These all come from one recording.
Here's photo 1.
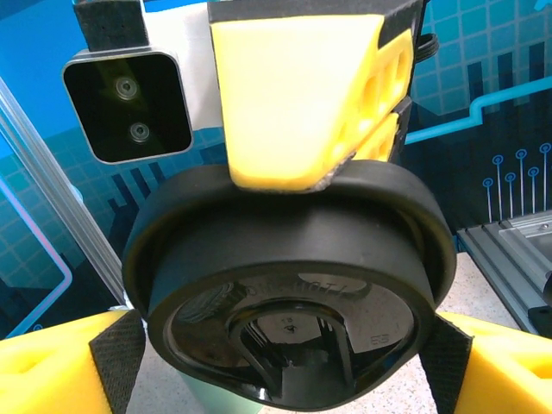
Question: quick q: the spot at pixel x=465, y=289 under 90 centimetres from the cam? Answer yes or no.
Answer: Yes.

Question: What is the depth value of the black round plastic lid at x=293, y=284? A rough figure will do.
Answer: 7 centimetres.

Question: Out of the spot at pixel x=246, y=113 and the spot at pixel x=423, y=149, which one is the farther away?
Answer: The spot at pixel x=423, y=149.

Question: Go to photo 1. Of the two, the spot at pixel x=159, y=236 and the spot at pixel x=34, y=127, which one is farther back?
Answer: The spot at pixel x=34, y=127.

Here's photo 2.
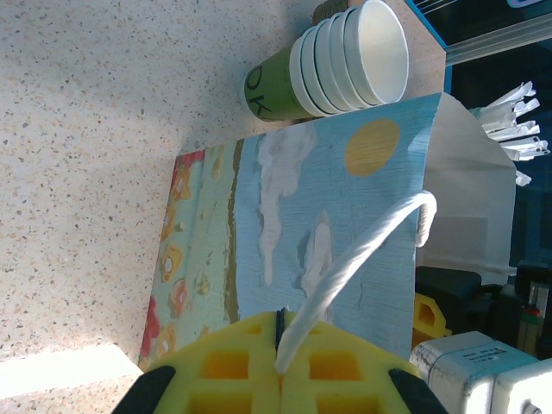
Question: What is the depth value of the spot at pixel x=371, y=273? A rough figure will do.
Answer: 12 centimetres.

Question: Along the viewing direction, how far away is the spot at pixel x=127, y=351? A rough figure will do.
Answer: 31 centimetres.

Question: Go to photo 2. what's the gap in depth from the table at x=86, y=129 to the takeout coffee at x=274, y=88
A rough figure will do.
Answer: 6 centimetres.

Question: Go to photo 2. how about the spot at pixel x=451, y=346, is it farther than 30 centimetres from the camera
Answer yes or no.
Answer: No.

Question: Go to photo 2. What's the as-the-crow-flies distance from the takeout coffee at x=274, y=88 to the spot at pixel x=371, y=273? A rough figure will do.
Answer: 27 centimetres.

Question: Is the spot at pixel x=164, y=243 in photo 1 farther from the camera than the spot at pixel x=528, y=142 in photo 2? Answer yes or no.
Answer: No.

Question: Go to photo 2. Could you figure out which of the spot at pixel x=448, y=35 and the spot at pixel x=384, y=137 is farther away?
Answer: The spot at pixel x=448, y=35.

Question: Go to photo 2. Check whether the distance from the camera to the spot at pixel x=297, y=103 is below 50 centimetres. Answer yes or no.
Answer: Yes.

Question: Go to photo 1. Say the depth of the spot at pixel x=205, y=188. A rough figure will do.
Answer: 6 centimetres.

